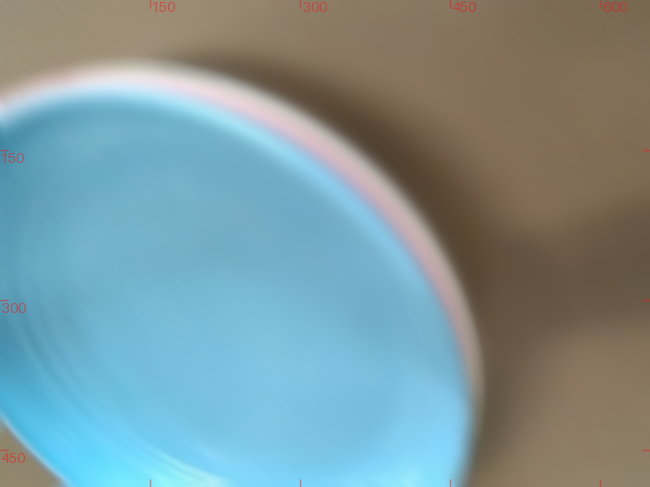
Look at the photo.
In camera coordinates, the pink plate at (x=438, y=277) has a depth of two hundred two millimetres.
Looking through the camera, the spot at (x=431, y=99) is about two hundred ten millimetres away.
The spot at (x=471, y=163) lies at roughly two hundred fifteen millimetres from the camera.
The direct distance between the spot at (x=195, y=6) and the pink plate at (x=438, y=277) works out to one hundred ten millimetres.
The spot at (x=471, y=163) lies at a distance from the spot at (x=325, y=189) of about forty-eight millimetres.
